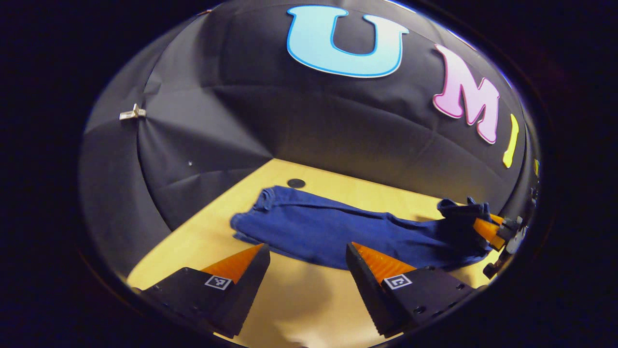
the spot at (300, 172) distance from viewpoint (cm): 52.5
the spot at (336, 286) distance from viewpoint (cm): 16.9
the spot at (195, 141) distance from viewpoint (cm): 43.0
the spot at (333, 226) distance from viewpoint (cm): 29.1
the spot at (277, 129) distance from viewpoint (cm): 47.2
